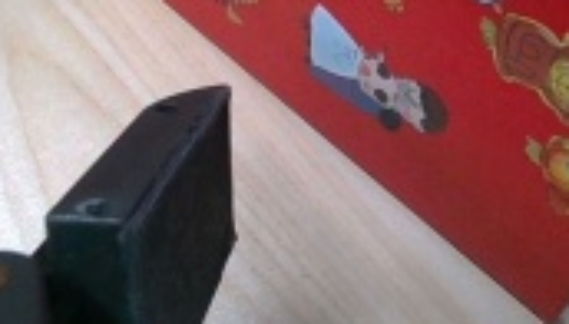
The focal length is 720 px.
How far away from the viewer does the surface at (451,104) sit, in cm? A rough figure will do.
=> 9 cm
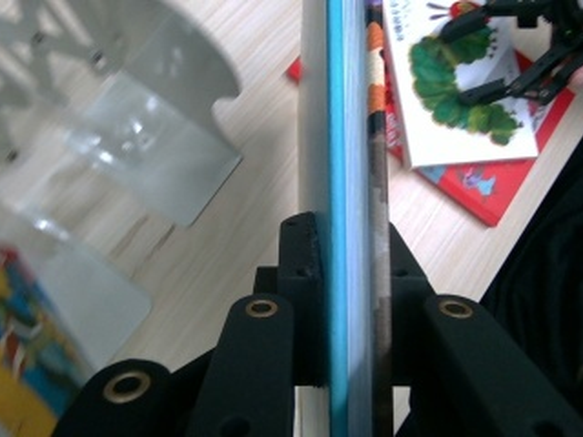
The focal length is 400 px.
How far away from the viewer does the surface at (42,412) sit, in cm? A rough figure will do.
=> 24 cm
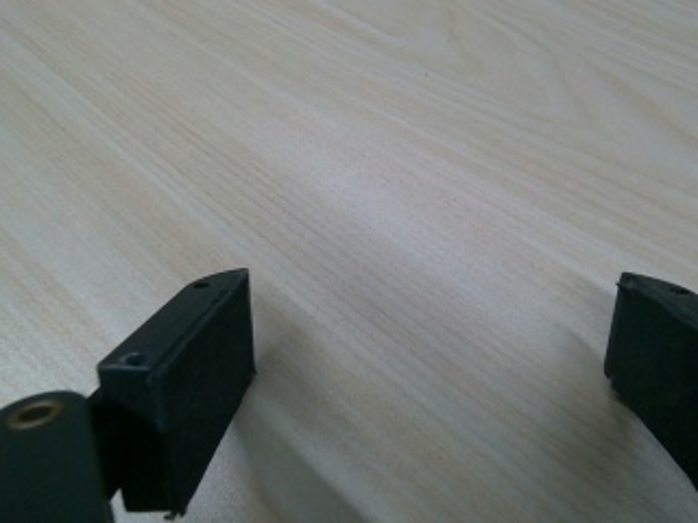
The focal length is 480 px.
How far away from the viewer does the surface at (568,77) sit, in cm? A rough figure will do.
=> 14 cm
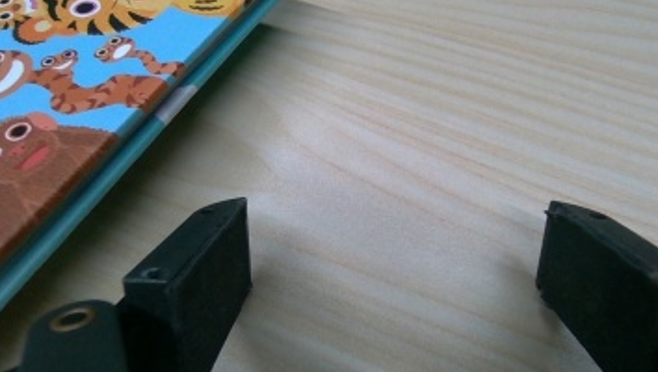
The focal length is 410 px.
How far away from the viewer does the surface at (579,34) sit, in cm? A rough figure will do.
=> 15 cm
